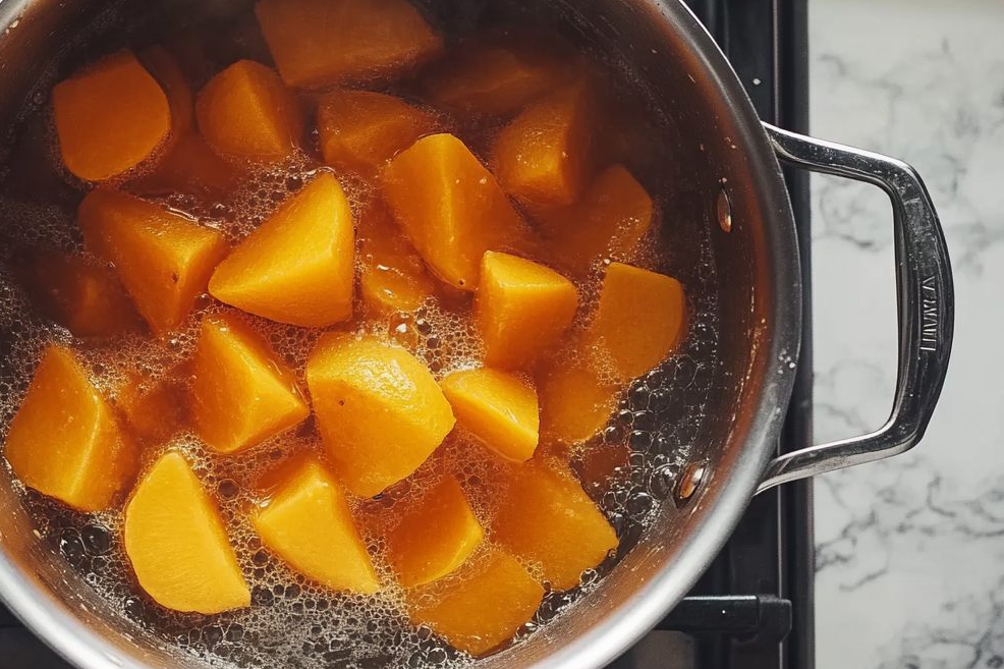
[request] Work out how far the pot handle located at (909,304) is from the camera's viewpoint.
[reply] 34.6 cm.
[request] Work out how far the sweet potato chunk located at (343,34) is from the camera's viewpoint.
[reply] 40.4 cm.
